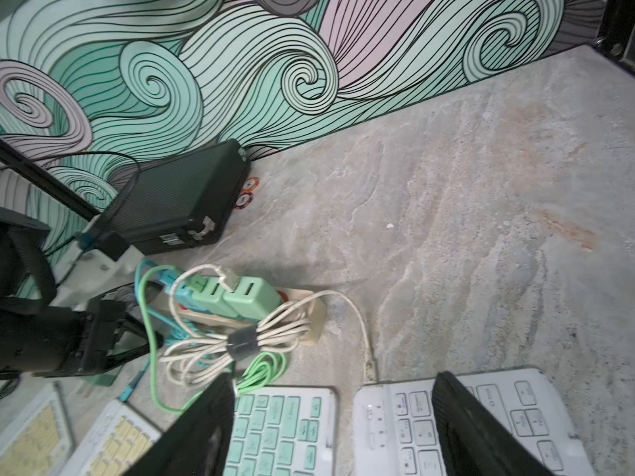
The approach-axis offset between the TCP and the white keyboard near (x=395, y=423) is 6.6 cm.
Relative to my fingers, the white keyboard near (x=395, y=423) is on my right.
